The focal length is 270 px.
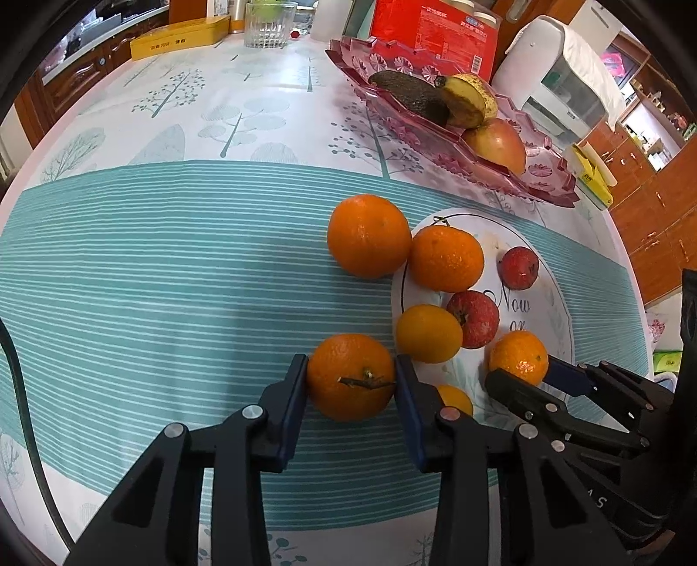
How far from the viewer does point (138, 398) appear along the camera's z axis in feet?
0.33

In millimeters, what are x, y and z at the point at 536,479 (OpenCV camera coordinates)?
(48, 47, 43)

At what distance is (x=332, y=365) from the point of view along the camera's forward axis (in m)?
0.10

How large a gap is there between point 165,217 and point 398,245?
0.475ft

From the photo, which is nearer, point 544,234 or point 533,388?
point 533,388

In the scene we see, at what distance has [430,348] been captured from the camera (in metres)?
0.12

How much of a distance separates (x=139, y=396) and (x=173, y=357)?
3.1cm

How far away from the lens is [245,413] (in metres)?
0.07

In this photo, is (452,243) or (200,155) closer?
(452,243)

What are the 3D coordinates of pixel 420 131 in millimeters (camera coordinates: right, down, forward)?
(45, -101, 138)

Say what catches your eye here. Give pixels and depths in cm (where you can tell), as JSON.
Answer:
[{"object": "white appliance", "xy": [562, 79]}, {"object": "stem", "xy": [356, 382], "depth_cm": 9.8}]

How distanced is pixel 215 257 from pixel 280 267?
0.04m

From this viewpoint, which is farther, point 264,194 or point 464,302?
point 264,194

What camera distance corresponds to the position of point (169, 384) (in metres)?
0.11

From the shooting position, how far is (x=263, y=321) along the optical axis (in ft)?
0.44

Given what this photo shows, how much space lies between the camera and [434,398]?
0.09m

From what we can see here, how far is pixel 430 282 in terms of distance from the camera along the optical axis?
0.462ft

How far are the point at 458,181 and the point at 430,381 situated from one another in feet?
0.60
